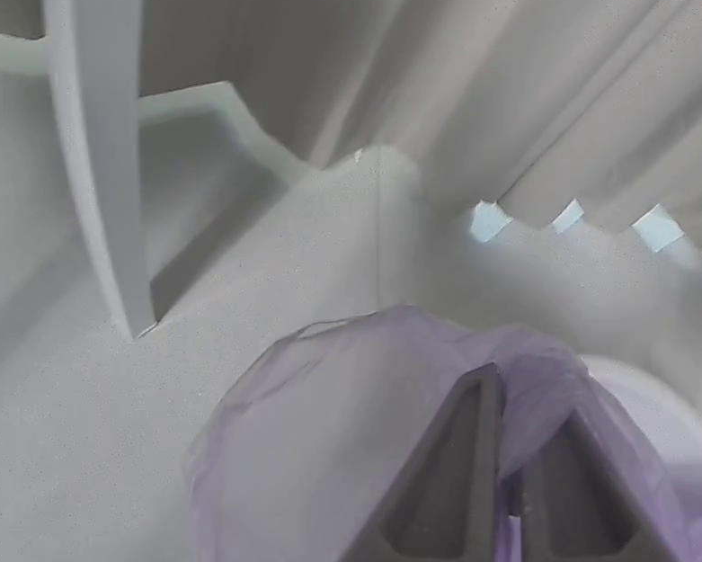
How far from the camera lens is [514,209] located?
52.7 cm

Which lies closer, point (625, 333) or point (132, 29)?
point (132, 29)

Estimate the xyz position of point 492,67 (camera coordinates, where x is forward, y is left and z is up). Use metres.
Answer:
(0.379, -0.123, 0.191)

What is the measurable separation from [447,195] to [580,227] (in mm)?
253

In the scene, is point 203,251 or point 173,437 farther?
point 203,251

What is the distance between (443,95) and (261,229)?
0.745 feet

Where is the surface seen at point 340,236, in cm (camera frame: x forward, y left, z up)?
(50.0, 1.2, 4.6)

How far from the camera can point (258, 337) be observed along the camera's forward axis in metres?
0.43

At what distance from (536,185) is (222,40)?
36.8cm

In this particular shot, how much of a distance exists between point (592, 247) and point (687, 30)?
1.245 ft

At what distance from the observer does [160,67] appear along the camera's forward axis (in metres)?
0.42

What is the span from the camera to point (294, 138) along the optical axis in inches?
18.45

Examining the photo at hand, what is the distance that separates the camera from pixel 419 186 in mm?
557

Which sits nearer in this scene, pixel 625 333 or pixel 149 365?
pixel 149 365

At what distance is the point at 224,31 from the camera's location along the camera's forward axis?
41.7 centimetres

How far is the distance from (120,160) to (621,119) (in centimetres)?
40.6

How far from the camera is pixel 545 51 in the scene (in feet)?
1.05

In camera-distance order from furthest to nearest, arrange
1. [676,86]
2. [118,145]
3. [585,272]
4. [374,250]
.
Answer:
[585,272], [374,250], [676,86], [118,145]

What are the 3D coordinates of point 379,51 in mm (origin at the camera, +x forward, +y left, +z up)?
(347, -16, 181)

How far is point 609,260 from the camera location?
609mm

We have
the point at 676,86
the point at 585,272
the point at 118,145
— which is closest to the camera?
the point at 118,145

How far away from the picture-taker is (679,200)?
0.61 m

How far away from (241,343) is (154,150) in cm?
21.0
